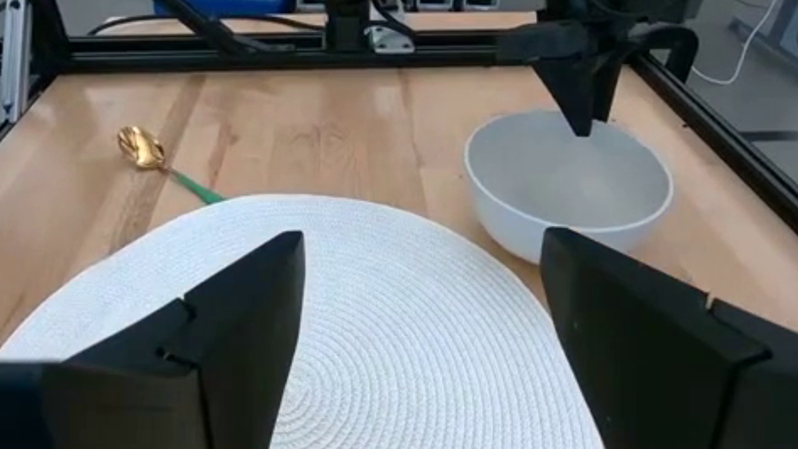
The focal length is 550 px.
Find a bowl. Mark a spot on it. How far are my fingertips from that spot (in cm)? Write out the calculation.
Where the fingertips would meet: at (421, 249), depth ≈ 10.9 cm
Bowl: at (552, 178), depth ≈ 46.0 cm
Forward = object depth − fingertip depth = 46.0 − 10.9 = 35.1 cm
Right of the fingertips ≈ 14.5 cm
Down from the fingertips ≈ 0.0 cm
Distance = √(forward² + right² + down²) = √(35.1² + 14.5² + 0.0²) = 38.0 cm
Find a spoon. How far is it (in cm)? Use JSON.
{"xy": [142, 151], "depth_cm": 50.1}
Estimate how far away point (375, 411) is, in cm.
31.1
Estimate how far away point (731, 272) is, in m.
0.402
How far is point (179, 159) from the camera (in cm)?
51.3
